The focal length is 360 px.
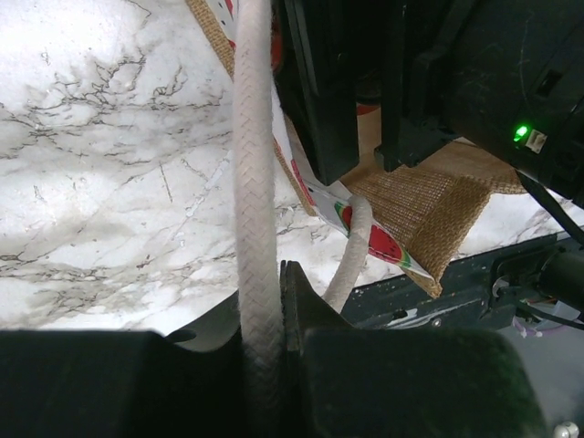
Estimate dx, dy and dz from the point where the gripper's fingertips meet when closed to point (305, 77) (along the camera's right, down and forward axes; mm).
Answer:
(11, -69, -27)

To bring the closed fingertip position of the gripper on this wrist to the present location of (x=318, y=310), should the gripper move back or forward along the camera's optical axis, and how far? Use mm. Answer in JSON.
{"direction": "back", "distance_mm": 58}

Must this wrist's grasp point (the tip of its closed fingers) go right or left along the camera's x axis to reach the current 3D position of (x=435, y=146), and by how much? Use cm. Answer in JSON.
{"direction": "right", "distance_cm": 6.6}

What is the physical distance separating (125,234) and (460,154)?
239mm

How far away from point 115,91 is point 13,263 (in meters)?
0.14

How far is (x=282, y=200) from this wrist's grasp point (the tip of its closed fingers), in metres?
0.16

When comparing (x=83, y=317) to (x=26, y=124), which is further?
(x=83, y=317)

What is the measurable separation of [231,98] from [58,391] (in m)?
0.26

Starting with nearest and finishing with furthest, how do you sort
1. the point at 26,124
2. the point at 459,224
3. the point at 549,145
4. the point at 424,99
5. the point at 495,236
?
the point at 549,145
the point at 424,99
the point at 459,224
the point at 26,124
the point at 495,236

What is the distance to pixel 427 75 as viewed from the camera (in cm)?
11.1

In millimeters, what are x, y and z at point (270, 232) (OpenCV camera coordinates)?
(-5, 2, 65)

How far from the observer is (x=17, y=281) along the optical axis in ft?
0.83

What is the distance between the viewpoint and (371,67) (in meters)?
0.13

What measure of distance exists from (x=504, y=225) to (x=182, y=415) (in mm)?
460

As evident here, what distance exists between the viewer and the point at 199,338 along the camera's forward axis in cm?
7.1

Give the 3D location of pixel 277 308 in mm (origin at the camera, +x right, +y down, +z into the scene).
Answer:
(-3, 16, 66)

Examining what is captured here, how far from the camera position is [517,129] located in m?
0.10

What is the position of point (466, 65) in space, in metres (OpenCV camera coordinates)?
(0.051, -0.047, 0.106)

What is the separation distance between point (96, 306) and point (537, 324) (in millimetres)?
561

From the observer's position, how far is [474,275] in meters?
0.43

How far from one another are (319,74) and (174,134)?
16.9cm

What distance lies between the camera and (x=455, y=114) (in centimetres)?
11.7

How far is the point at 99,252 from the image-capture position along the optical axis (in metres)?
0.27

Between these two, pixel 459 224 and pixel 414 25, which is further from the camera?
pixel 459 224

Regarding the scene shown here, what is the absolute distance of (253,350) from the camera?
0.06m

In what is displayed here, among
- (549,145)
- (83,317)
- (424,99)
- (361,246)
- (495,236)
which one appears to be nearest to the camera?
(549,145)
